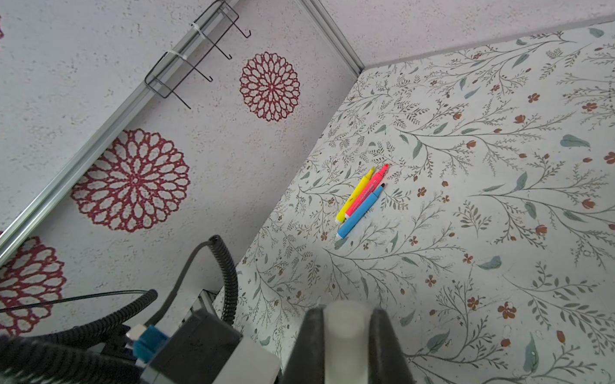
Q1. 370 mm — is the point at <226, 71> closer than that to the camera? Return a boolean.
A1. False

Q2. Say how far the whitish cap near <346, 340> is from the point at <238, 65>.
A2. About 750 mm, straight-line.

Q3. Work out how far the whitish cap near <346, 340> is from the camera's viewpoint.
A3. I'd say 80 mm.

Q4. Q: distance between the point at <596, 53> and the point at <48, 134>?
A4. 921 mm or so.

